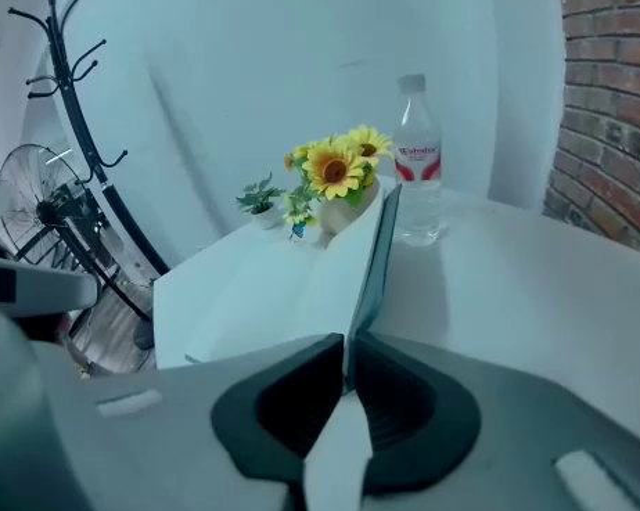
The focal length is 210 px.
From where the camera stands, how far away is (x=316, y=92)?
55.1 centimetres

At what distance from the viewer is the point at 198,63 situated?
21.17 inches

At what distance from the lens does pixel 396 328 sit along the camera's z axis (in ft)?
0.702

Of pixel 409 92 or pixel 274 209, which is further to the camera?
pixel 274 209

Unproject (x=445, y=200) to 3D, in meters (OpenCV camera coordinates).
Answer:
(0.250, -0.108, 0.363)

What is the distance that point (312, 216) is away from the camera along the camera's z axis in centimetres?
32.7

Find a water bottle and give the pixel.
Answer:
(419, 182)

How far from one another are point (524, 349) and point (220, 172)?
1035 mm

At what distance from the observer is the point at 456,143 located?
508 mm

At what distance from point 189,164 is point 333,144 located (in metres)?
0.876

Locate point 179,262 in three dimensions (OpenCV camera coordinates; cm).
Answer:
(-100.9, 6.8, 140.0)

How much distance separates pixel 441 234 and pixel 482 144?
408 mm

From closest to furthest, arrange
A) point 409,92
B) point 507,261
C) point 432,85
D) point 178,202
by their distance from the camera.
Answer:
point 409,92 → point 507,261 → point 432,85 → point 178,202

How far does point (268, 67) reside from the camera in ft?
1.720

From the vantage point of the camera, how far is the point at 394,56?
16.67 inches

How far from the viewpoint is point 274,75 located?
1.766ft

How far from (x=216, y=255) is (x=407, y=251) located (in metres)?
0.373

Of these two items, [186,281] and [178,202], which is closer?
[186,281]
